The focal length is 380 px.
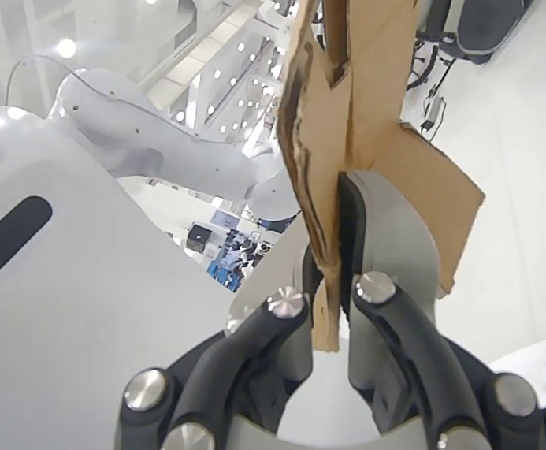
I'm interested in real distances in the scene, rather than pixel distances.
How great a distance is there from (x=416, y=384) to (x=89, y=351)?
31.1 cm

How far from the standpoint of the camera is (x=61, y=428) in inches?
12.13

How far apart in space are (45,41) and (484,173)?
497.0 centimetres

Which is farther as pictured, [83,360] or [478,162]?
[478,162]

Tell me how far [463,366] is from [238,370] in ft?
0.152

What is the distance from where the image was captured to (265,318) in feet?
0.290

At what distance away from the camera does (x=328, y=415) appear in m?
0.374

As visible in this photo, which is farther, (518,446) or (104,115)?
(104,115)

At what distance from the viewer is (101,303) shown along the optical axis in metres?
0.334

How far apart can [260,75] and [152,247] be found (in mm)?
7249

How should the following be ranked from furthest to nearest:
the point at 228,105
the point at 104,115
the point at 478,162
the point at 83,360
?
1. the point at 228,105
2. the point at 478,162
3. the point at 104,115
4. the point at 83,360

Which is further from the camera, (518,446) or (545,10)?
(545,10)

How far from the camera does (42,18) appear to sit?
4.282 meters

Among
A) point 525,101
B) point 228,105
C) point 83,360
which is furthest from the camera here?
point 228,105

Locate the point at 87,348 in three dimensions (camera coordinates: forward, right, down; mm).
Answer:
(319, -144, 98)

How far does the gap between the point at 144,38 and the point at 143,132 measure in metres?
6.176

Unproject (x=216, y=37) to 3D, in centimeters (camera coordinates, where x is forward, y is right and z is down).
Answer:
(669.5, -96.7, -337.0)

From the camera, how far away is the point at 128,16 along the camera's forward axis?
5340 mm

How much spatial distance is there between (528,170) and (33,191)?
168.8 cm

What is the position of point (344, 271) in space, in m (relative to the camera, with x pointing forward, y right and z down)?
(0.112, 0.023, 0.014)

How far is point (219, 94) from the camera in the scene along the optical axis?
6.794m

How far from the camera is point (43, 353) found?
297mm

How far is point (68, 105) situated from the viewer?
0.461 m
